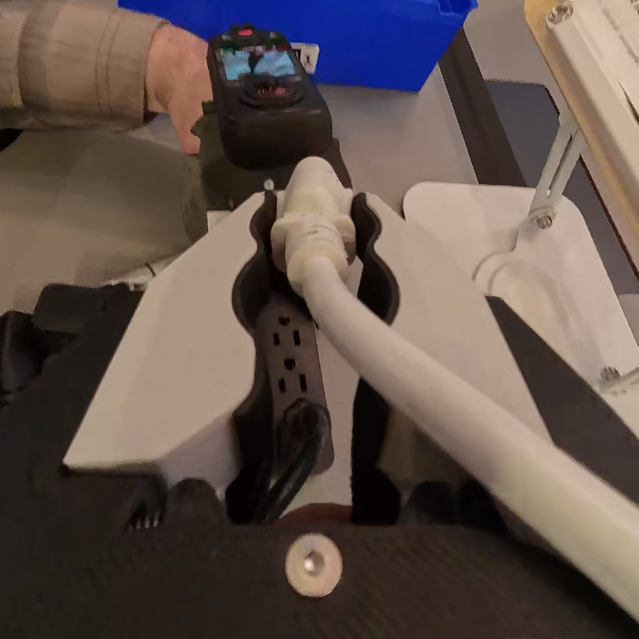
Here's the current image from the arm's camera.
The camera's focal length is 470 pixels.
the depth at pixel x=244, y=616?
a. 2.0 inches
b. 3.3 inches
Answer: a.
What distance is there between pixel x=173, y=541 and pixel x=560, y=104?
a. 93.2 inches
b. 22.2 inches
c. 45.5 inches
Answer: b.
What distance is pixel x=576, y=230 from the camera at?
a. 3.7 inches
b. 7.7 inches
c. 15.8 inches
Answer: c.
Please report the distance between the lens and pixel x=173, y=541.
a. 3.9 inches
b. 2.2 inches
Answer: b.
